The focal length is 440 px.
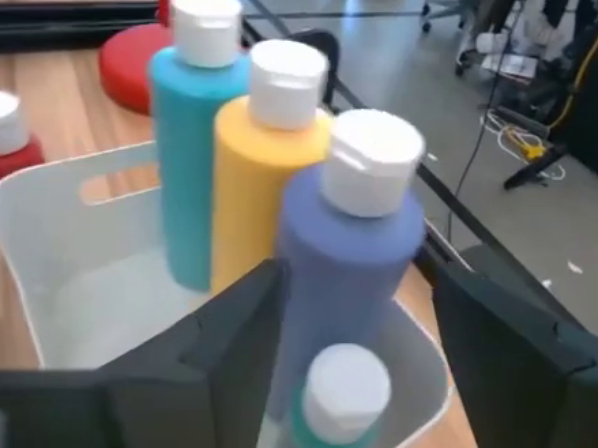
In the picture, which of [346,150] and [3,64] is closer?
[346,150]

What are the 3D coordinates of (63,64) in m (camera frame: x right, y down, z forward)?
(-0.229, -0.155, 0.439)

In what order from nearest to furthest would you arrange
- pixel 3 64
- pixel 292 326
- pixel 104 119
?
pixel 292 326
pixel 104 119
pixel 3 64

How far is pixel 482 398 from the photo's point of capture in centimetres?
8.0

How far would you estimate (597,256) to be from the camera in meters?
1.618

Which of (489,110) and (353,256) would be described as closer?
(353,256)

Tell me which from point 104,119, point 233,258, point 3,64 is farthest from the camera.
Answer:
point 3,64

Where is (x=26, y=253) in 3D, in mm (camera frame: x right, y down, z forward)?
(-139, 15, 233)

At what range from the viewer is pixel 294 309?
159 millimetres

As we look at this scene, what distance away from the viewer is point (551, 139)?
6.928 feet

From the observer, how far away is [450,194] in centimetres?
176.0

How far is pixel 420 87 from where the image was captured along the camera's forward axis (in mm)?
2392

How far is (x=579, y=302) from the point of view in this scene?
1443mm

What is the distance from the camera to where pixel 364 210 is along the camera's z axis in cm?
13.3

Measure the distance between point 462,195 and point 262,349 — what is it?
1.813 meters

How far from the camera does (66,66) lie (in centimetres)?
43.8

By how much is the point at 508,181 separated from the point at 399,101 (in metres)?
0.725

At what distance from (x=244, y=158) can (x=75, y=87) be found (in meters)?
0.330

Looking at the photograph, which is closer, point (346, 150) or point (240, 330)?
point (240, 330)

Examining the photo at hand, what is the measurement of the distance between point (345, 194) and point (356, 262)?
0.021m

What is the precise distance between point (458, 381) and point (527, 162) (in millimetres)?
2189

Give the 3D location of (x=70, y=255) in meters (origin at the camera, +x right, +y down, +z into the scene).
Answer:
(-0.131, 0.018, 0.260)

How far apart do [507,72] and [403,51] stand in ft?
2.163
